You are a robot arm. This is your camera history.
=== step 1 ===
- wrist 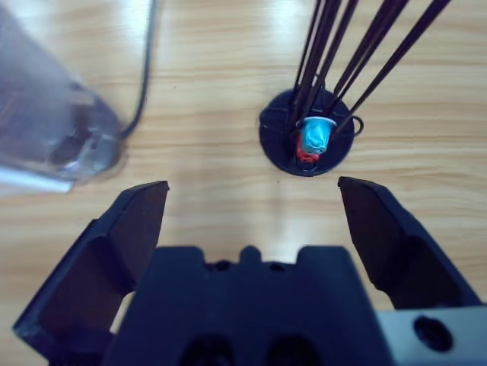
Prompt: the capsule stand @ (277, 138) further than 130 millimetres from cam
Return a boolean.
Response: True

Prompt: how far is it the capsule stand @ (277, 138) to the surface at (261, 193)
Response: 67 millimetres.

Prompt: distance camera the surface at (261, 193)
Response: 266 millimetres.

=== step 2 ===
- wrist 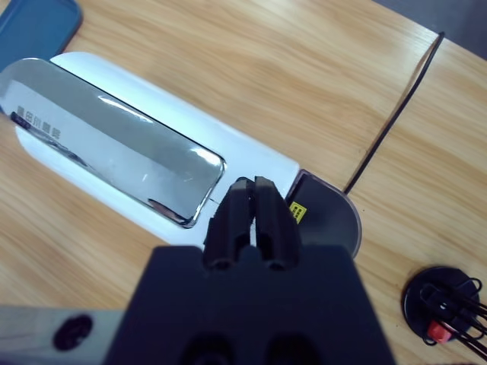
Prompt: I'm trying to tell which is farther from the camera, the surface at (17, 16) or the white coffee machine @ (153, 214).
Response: The surface at (17, 16).

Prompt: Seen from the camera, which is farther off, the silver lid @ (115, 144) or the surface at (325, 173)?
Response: The surface at (325, 173).

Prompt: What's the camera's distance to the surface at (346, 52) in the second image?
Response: 348 millimetres.

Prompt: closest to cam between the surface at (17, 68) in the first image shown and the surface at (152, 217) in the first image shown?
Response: The surface at (152, 217) in the first image shown.

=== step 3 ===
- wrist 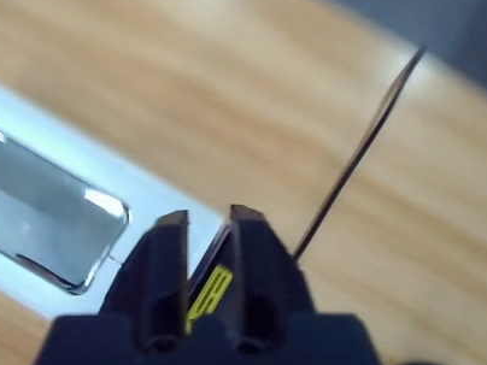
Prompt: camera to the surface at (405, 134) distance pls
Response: 448 millimetres.

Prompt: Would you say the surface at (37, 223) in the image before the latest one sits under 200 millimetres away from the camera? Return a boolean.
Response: False

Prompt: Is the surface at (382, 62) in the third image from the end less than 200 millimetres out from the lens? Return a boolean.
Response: False

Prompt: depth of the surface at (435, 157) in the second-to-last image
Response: 331 millimetres.

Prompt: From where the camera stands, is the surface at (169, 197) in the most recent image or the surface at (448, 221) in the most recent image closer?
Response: The surface at (169, 197) in the most recent image.

